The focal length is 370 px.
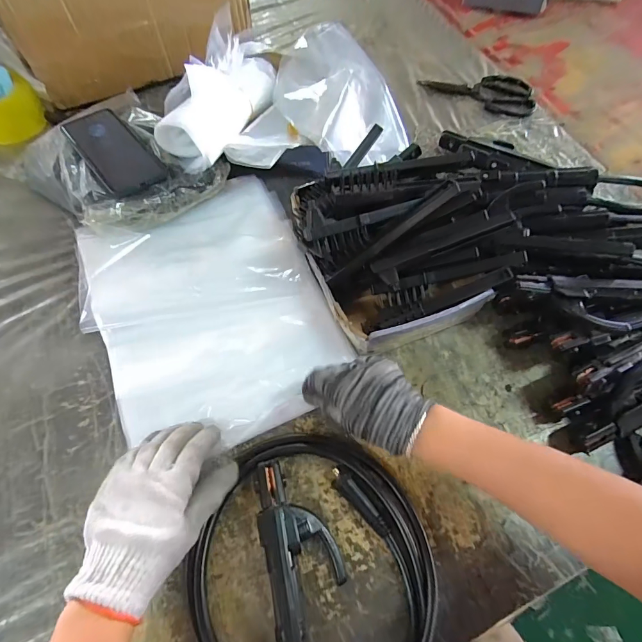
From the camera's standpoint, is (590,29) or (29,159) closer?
(29,159)

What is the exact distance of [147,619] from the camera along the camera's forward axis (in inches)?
13.37

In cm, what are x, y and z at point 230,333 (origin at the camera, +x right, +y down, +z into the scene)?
(-10.9, 1.5, 44.6)

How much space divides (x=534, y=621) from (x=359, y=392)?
3.897 feet

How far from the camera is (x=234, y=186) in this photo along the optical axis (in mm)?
564

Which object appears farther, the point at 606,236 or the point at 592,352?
the point at 606,236

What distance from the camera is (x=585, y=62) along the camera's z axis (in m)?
0.804

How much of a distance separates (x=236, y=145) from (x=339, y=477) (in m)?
0.456

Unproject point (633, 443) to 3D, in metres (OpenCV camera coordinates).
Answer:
(0.350, 0.138, 0.414)

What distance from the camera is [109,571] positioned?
11.04 inches

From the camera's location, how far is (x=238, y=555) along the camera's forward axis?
364mm

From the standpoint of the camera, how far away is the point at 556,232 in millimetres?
508

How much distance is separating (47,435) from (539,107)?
0.968 metres

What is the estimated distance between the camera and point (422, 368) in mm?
463

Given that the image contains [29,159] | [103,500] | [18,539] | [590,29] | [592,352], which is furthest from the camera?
[590,29]

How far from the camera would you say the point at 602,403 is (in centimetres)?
41.3

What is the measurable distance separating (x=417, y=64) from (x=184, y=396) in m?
0.802

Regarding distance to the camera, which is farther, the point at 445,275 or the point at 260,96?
the point at 260,96

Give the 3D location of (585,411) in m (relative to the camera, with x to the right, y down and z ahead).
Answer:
(0.297, 0.101, 0.415)

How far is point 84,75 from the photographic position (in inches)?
24.31

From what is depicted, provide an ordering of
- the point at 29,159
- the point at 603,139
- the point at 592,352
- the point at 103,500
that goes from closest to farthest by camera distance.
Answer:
the point at 103,500 < the point at 592,352 < the point at 29,159 < the point at 603,139

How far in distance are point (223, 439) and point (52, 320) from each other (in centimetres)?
28.2

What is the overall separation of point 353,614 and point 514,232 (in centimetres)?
47.4
